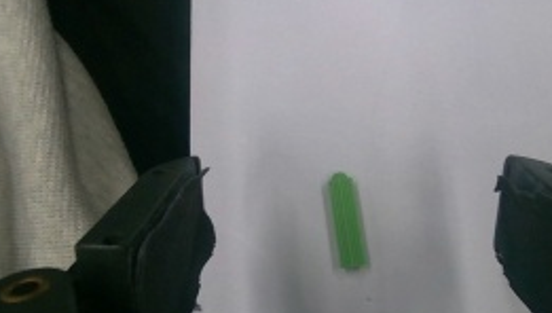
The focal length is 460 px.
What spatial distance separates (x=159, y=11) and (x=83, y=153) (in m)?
0.090

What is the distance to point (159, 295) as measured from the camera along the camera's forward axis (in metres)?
0.073

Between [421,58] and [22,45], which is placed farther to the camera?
[22,45]

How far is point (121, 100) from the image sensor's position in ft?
0.742

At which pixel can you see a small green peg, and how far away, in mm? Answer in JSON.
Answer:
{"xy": [347, 221], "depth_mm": 122}

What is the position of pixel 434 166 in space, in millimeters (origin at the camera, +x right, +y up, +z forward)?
(44, -3, 125)

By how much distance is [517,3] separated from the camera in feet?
0.415

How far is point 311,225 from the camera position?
0.422ft

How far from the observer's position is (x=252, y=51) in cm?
13.9

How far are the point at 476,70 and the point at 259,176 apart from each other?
0.226 ft

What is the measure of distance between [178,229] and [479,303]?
8.3 cm

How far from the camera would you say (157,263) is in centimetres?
7.3

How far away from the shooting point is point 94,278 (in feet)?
0.220

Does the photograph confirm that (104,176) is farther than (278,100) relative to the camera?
Yes

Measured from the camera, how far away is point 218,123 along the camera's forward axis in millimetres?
138

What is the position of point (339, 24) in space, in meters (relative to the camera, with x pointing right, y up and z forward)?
(0.019, 0.039, 0.135)

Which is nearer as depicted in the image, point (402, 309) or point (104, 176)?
point (402, 309)

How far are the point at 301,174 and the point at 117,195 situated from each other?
8.5 cm
